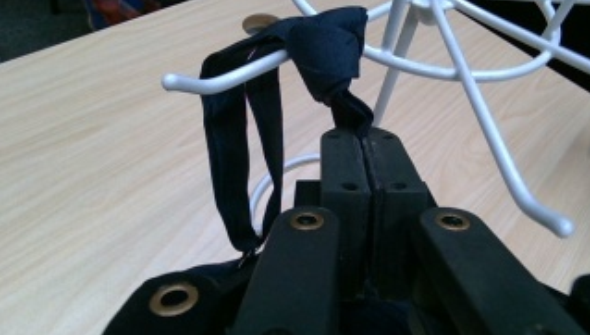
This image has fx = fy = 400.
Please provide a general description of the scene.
A black robotic gripper is positioned over a light wood-grain surface, with a strip of dark blue fabric at its jaw tips. The fabric is looped over an arm of a white wire rack. A small area of red and blue patterned material is visible in the upper left background.
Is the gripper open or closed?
The gripper is closed, with its two jaws pressed together.
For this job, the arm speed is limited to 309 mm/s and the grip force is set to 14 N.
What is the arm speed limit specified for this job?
The arm speed limit is 309 mm/s.
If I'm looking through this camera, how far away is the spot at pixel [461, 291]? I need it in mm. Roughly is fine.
59
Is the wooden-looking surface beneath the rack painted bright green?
No, the surface is a light beige wood-grain colour rather than bright green.
